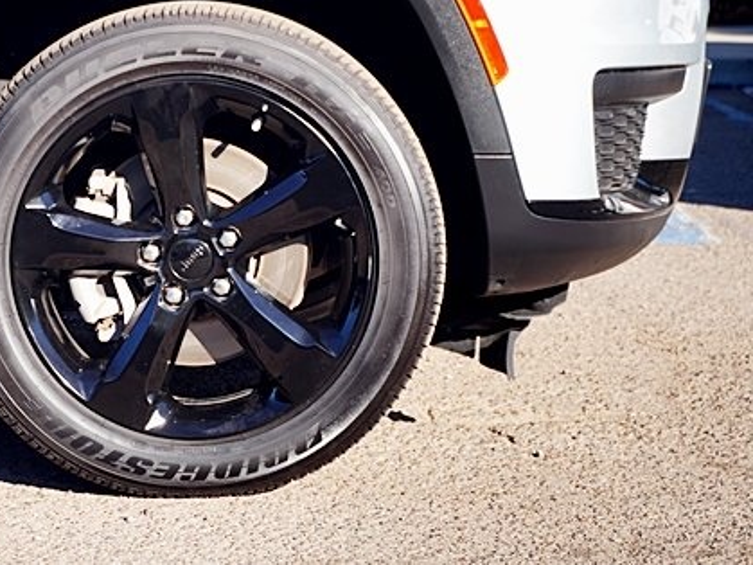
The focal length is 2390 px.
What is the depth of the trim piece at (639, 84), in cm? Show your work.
Edge pixels: (592, 89), (683, 83)
Real span ≈ 13.8 cm
Span in pixels = √((683 − 592)² + (89 − 83)²) = 91 px
Depth = focal length × real span / span in pixels = 2390 × 13.8 / 91 = 362.4 cm
